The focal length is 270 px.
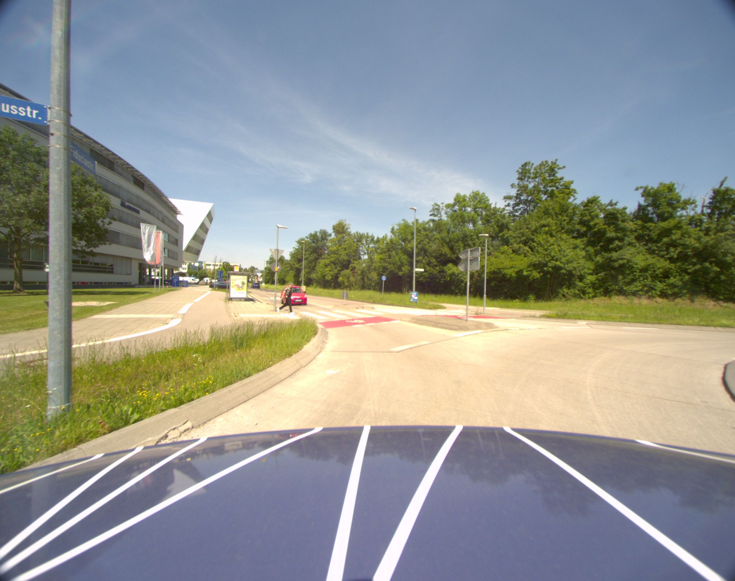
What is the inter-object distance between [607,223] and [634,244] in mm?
2980

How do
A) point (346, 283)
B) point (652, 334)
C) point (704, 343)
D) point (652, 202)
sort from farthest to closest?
point (346, 283) → point (652, 202) → point (652, 334) → point (704, 343)

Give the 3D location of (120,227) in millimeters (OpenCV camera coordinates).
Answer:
(-35098, -8919, 38620)

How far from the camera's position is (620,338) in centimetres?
939

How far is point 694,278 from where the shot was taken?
2031 cm

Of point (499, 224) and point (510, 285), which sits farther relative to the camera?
point (499, 224)

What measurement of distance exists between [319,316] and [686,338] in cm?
1501

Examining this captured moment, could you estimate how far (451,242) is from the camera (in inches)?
1264

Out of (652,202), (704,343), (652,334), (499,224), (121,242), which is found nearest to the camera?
(704,343)

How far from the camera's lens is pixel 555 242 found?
24165mm

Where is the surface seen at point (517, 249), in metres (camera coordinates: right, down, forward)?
(15.10, -4.11, 27.48)

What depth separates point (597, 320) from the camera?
1348cm

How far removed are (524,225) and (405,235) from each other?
14.8m

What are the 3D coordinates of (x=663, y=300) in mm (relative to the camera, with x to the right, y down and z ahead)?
(22770, 735, 20925)

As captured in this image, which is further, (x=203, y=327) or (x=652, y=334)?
(x=652, y=334)

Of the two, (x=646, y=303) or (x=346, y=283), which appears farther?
(x=346, y=283)

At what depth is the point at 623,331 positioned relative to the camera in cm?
1151

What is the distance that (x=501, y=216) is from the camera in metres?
31.5

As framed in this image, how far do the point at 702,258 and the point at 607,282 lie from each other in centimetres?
577

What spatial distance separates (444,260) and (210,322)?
2714 centimetres

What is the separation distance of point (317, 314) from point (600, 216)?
27.5m

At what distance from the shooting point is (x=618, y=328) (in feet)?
41.1

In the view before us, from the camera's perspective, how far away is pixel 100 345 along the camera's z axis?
22.9ft
